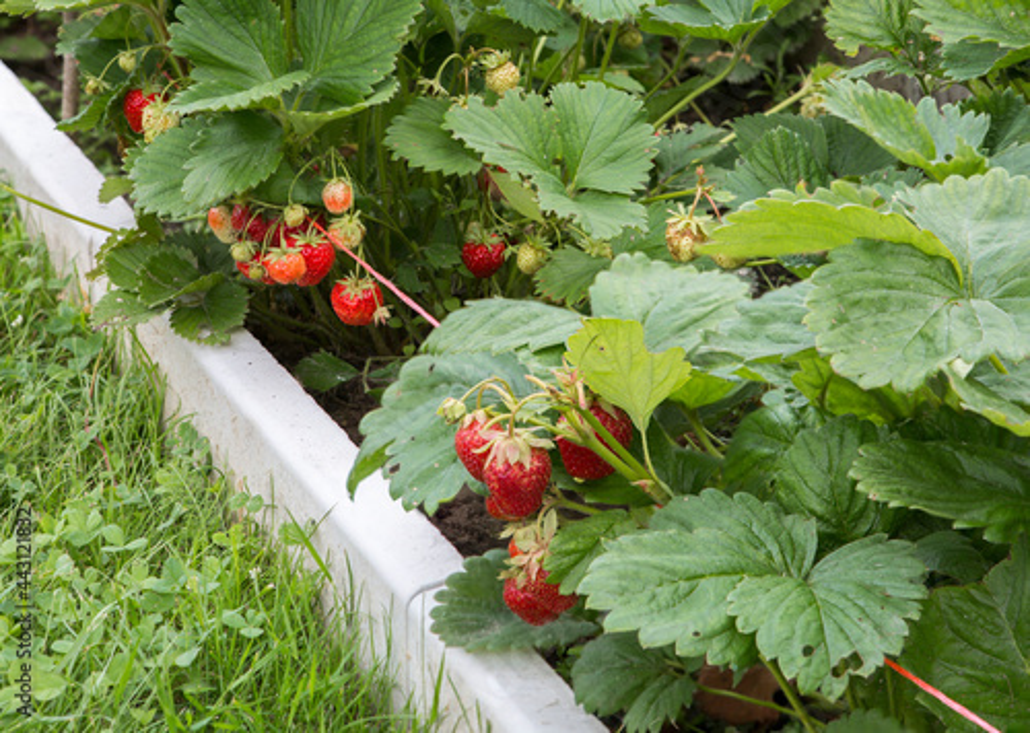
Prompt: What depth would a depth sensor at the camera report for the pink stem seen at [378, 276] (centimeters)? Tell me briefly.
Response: Maybe 93.0 cm.

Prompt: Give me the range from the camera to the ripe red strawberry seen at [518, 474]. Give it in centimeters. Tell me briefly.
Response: 74.9 cm.

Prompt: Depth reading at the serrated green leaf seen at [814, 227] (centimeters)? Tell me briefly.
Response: 69.5 cm from the camera.

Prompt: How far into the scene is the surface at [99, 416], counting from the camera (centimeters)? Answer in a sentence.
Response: The depth is 114.4 cm.

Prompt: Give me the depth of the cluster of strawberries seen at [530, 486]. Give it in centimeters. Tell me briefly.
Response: 75.6 cm from the camera.

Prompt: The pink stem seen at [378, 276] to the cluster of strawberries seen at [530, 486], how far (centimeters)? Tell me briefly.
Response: roughly 21.7 cm

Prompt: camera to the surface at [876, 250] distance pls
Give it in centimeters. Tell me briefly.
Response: About 68.9 cm from the camera.

